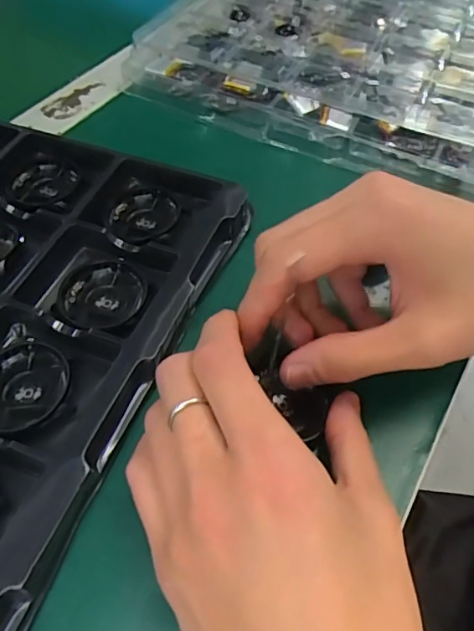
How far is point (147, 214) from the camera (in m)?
0.285
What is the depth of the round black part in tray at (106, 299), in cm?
26.0
